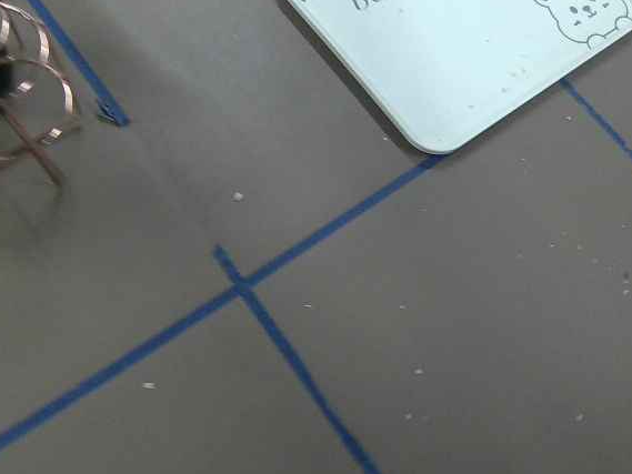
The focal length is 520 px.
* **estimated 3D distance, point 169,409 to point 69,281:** 12 cm
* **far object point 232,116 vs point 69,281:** point 232,116
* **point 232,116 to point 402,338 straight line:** 24 cm
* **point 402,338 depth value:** 41 cm
